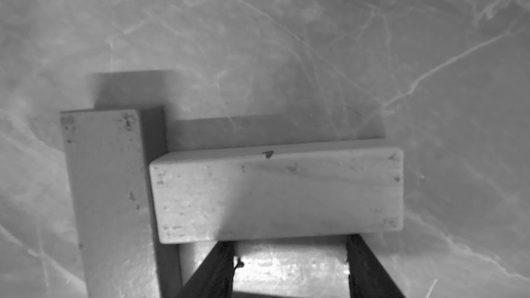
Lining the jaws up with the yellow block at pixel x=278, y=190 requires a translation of 0.2 inches to the left and 1.2 inches up.
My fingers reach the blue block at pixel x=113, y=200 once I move 2.6 inches to the left, 1.0 inches up and 0.1 inches back.
